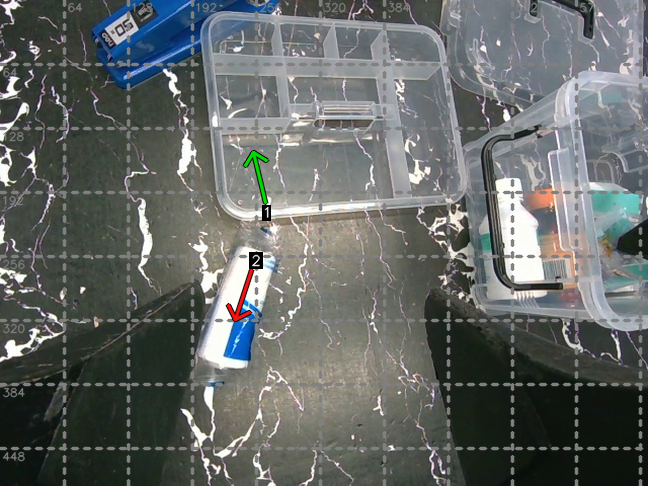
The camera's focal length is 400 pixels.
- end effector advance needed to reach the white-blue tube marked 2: 4.9 centimeters
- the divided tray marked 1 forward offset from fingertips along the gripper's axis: 17.3 centimeters
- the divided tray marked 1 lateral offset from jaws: 4.9 centimeters left
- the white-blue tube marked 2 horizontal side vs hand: left
